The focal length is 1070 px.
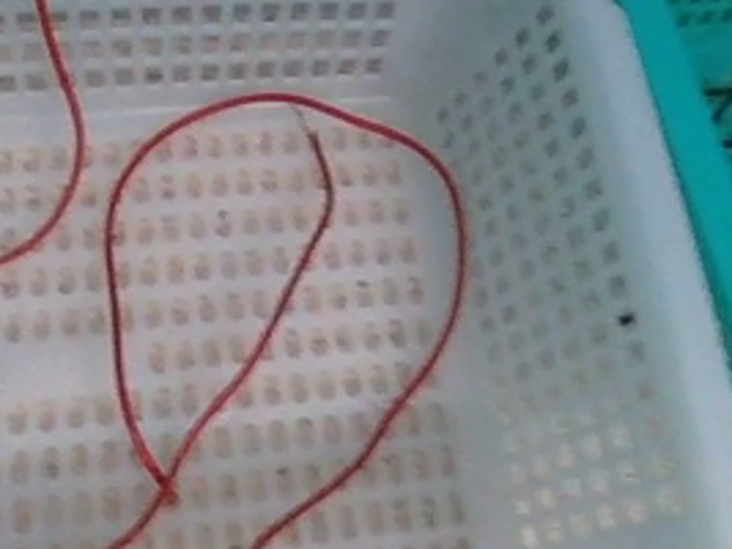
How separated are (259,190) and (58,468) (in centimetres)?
12.1

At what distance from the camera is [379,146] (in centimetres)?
41.1

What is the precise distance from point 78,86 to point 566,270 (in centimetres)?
18.6

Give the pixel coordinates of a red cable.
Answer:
(78, 149)

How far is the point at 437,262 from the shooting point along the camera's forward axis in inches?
15.58

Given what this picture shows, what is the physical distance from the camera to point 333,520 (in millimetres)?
362

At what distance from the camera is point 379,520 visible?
369mm

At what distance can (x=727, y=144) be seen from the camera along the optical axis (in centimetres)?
43.9

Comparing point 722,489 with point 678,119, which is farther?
point 678,119

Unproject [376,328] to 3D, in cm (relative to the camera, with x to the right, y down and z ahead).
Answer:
(0.4, 1.9, 38.5)

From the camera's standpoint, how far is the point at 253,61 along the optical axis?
0.390 metres

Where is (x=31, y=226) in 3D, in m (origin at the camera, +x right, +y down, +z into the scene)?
(-0.118, -0.017, 0.374)

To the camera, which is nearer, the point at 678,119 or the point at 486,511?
the point at 678,119

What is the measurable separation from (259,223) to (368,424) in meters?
0.083

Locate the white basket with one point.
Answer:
(560, 267)

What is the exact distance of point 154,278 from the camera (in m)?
0.376

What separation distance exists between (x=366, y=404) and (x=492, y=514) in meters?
0.057

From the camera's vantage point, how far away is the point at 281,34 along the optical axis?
1.257ft

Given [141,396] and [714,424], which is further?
[141,396]
